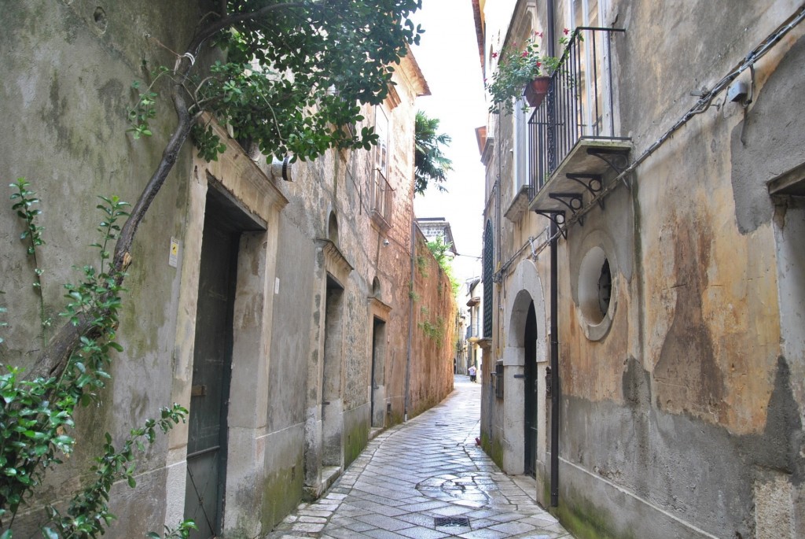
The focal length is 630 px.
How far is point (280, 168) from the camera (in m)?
5.238
